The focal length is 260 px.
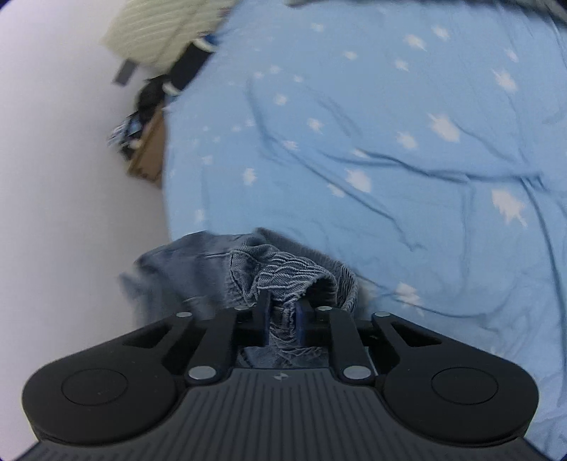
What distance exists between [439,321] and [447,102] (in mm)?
248

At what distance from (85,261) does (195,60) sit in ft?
3.02

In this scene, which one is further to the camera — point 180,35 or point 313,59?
point 180,35

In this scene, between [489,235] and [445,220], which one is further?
[445,220]

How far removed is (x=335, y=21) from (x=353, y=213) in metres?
0.43

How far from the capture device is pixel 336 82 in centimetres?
37.6

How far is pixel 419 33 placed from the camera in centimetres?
27.5

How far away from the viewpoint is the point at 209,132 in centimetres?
65.2

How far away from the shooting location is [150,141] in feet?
3.66

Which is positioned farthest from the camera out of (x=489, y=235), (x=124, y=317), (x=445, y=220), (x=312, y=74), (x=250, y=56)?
(x=124, y=317)

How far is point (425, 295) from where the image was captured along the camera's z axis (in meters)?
0.23

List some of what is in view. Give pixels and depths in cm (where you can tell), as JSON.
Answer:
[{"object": "jeans", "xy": [283, 273]}, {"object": "light blue star-print sheet", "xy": [407, 142], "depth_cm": 27.7}]

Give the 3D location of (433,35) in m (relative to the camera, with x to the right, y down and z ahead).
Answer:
(0.222, -0.286, 0.259)

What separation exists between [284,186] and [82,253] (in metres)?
0.88

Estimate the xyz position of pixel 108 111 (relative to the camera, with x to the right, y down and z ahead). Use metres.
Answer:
(-1.039, -0.723, 1.227)

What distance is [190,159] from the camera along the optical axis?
2.270 feet

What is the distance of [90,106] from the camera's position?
3.758 ft

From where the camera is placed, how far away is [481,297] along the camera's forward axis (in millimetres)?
191
